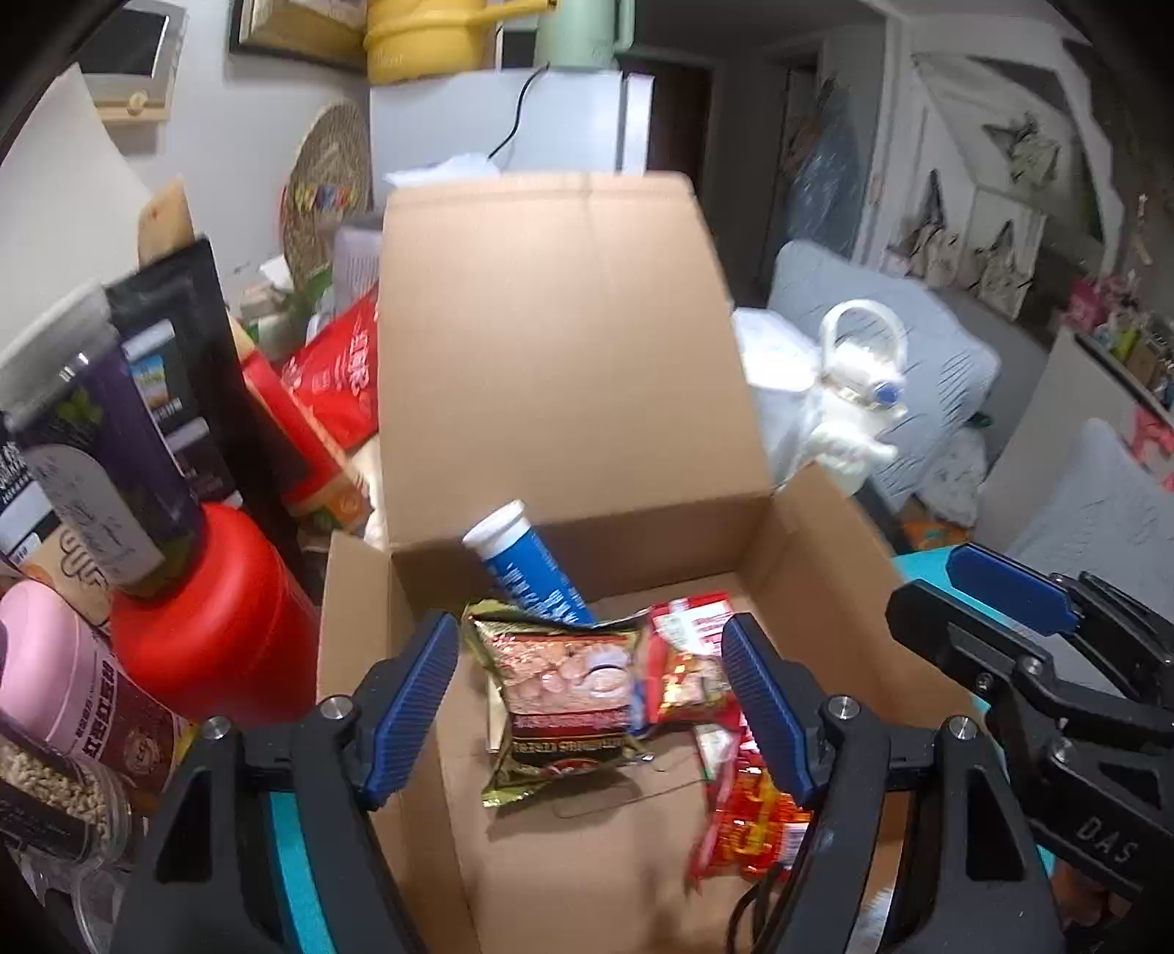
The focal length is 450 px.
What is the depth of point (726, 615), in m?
0.290
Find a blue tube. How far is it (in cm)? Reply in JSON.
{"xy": [531, 569], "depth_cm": 20.6}
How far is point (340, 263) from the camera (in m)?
0.333
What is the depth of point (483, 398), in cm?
23.7
